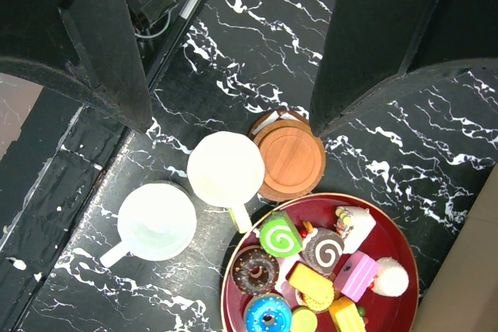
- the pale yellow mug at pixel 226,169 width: 8 centimeters
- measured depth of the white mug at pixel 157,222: 34 centimeters
